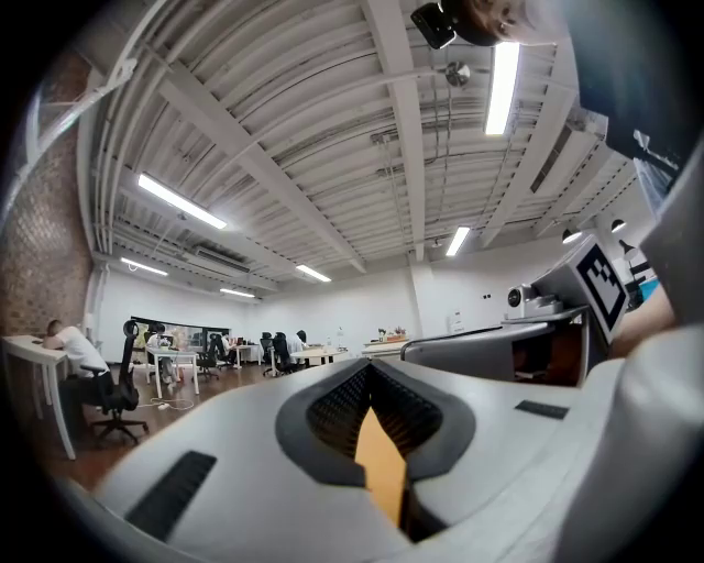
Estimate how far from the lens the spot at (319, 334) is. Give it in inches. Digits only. 176.1
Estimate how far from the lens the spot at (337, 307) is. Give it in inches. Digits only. 179.9
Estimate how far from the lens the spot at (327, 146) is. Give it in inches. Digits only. 59.9
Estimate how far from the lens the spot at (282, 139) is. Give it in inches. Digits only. 52.3
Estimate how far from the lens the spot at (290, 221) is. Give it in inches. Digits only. 104.0
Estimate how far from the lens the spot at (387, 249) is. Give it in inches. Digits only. 160.4
